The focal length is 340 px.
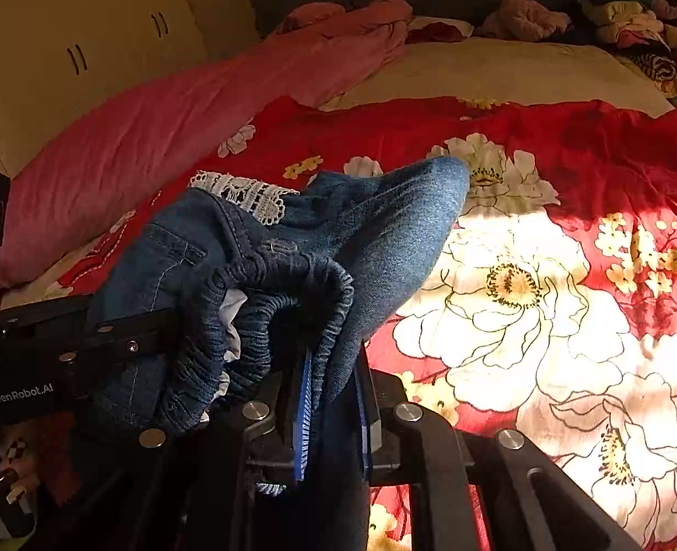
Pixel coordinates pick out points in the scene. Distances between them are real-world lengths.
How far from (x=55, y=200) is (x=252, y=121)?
0.40 meters

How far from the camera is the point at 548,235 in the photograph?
234 millimetres

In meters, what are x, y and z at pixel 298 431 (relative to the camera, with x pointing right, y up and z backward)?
(-0.010, -0.039, -0.077)

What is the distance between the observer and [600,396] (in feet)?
0.43

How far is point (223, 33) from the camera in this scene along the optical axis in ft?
6.90

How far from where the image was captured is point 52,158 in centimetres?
39.7

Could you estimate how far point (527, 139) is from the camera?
323 millimetres

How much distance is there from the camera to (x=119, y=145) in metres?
0.47

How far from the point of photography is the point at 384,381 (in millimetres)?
99

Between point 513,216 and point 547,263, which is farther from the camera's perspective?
point 513,216

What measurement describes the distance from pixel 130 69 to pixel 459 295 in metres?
2.65

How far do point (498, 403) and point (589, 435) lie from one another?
58 millimetres

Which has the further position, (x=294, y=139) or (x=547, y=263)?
(x=294, y=139)

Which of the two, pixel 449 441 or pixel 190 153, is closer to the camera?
pixel 449 441

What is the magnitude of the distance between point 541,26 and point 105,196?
66.20 inches

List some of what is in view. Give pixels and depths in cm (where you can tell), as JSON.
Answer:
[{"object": "gathered waistband", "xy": [278, 302], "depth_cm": 12.2}, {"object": "pants", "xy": [278, 253]}]

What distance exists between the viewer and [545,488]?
52 mm

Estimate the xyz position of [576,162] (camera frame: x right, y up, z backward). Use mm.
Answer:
(274, 125, -296)
